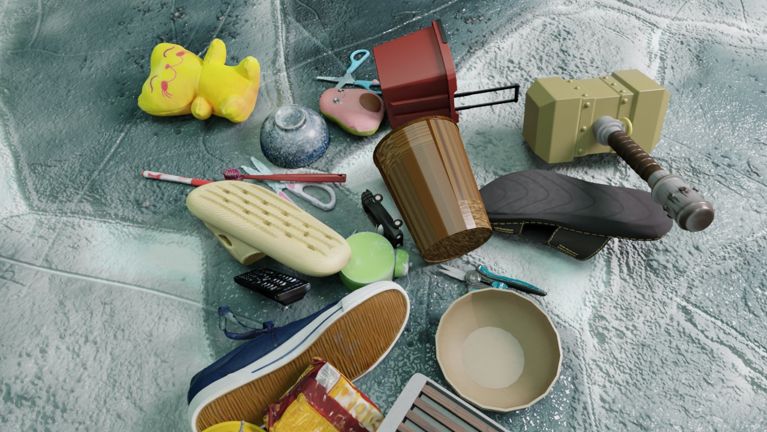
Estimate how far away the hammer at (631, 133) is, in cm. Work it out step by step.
Edge pixels: (524, 117), (713, 211)
Actual size parallel to the image plane: about 27.9 cm
Apparent size = sqrt((713 - 524)^2 + (211 - 117)^2) = 211 px
Focal length: about 550 px
Distance from the camera = focal length * actual size / apparent size = 550 * 27.9 / 211 = 72.7 cm
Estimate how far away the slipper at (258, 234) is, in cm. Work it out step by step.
Edge pixels: (193, 189), (338, 272)
Actual size parallel to the image plane: about 23.1 cm
Apparent size = sqrt((338 - 193)^2 + (272 - 189)^2) = 167 px
Distance from the camera = focal length * actual size / apparent size = 550 * 23.1 / 167 = 76.1 cm
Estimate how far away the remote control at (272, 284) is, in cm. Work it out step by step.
Edge pixels: (236, 275), (304, 297)
Actual size parallel to the image plane: about 9.1 cm
Apparent size = sqrt((304 - 236)^2 + (297 - 275)^2) = 71 px
Distance from the camera = focal length * actual size / apparent size = 550 * 9.1 / 71 = 70.5 cm
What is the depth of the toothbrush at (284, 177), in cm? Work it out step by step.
Edge pixels: (222, 174), (346, 178)
Actual size parallel to the image plane: about 18.8 cm
Apparent size = sqrt((346 - 222)^2 + (178 - 174)^2) = 124 px
Distance from the camera = focal length * actual size / apparent size = 550 * 18.8 / 124 = 83.4 cm
